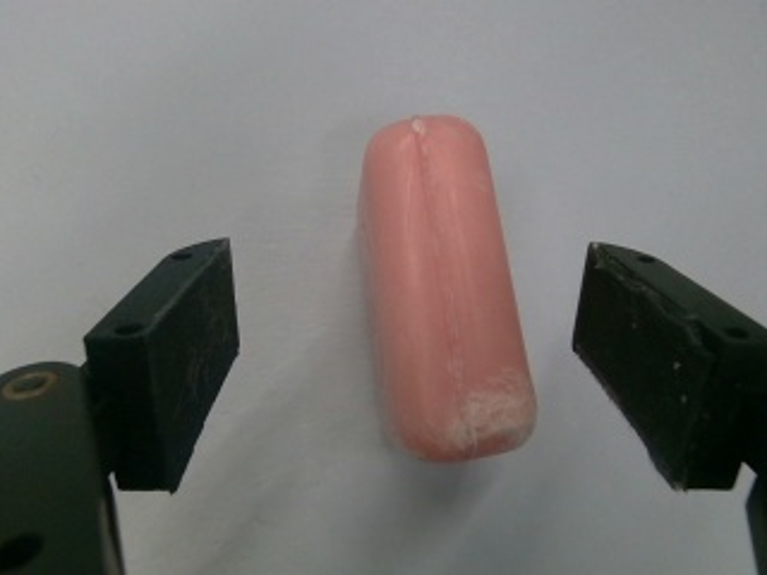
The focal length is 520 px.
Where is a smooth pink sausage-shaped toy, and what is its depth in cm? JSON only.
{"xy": [444, 288], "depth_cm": 11.0}
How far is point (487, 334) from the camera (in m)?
0.11
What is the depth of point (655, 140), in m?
0.18
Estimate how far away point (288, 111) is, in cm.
17.9
